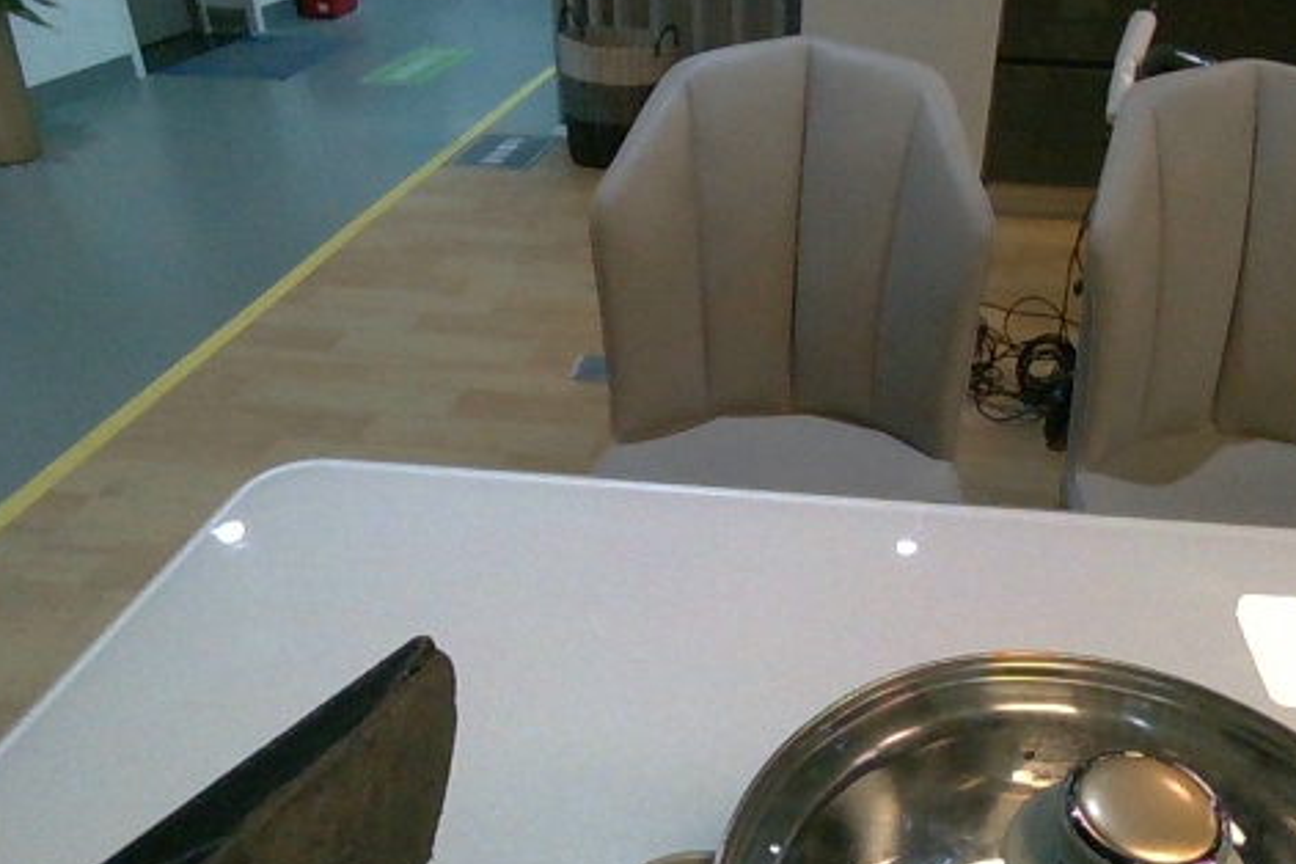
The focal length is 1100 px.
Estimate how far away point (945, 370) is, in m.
1.345
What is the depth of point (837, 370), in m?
1.465
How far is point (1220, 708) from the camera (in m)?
0.404
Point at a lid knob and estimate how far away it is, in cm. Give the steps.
Pixel: (1143, 824)
Edge pixels: (1060, 832), (1230, 843)
Span in pixels = √((1230 − 1060)² + (843 − 832)²) = 170 px
Physical span ≈ 4.6 cm
Distance from the camera = focal length × physical span ÷ span in pixels = 1100 × 4.6 ÷ 170 = 29.8 cm
